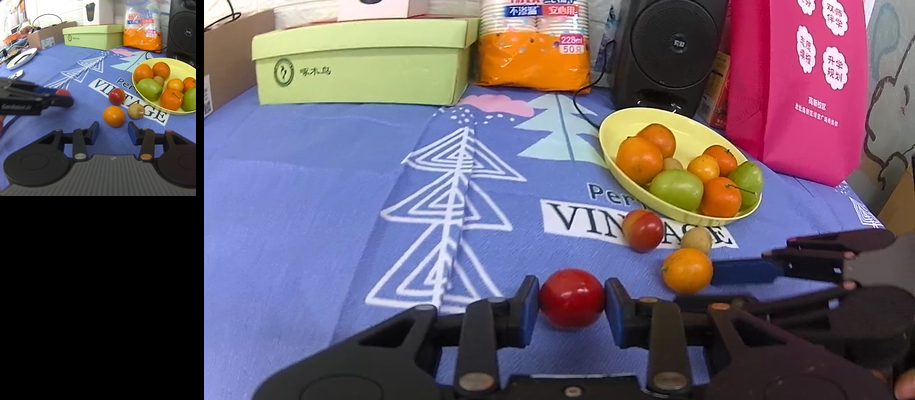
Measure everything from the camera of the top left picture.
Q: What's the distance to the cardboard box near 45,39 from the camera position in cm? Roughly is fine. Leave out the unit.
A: 48
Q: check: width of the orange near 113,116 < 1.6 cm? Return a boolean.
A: false
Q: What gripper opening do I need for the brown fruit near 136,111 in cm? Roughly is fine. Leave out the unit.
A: 3
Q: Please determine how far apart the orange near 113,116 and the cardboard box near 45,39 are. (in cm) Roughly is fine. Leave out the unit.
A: 60
